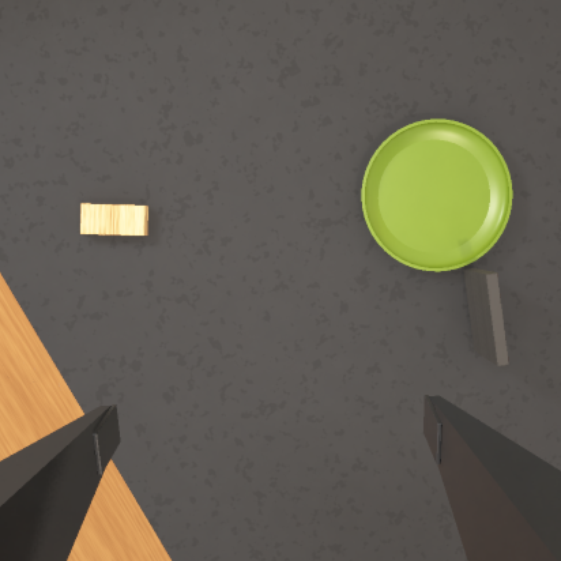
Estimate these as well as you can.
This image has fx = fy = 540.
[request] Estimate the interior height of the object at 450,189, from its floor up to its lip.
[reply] approx. 1 cm
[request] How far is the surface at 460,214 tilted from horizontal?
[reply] approx. 0 deg
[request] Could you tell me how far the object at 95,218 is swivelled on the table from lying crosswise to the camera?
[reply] approx. 2 deg
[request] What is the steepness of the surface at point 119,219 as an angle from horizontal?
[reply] approx. 0 deg
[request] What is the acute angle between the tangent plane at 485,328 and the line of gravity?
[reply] approx. 0 deg
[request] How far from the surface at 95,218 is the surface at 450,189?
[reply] approx. 31 cm
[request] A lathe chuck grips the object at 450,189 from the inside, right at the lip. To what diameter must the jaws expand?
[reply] approx. 13 cm
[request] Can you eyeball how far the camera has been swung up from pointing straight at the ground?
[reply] approx. 5 deg
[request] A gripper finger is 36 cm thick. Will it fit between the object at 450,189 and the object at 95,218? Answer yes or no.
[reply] no
